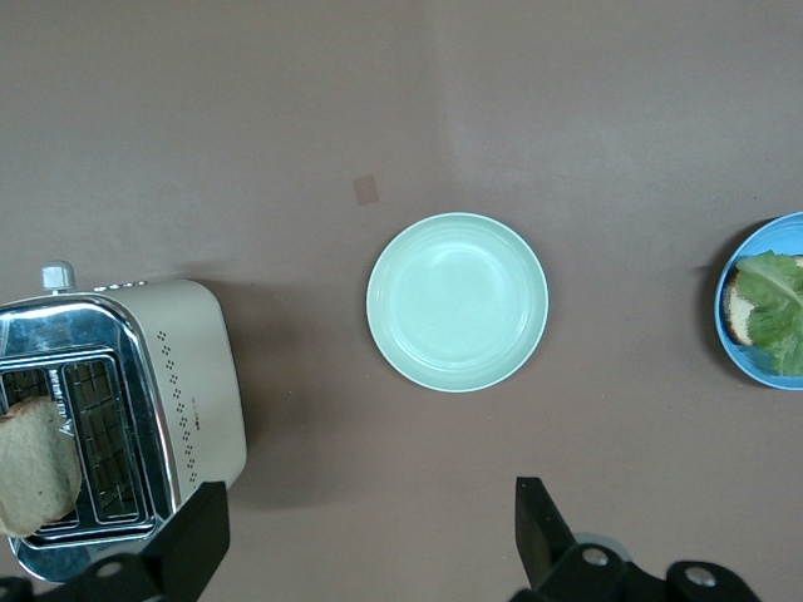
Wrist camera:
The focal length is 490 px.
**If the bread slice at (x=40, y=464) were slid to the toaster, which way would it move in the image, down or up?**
Up

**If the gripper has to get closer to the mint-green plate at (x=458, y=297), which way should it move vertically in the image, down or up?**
Up

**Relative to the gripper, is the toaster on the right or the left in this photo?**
Left

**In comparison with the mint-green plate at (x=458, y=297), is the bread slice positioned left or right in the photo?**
Left

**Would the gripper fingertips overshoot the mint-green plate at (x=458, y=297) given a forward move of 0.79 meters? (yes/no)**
Yes

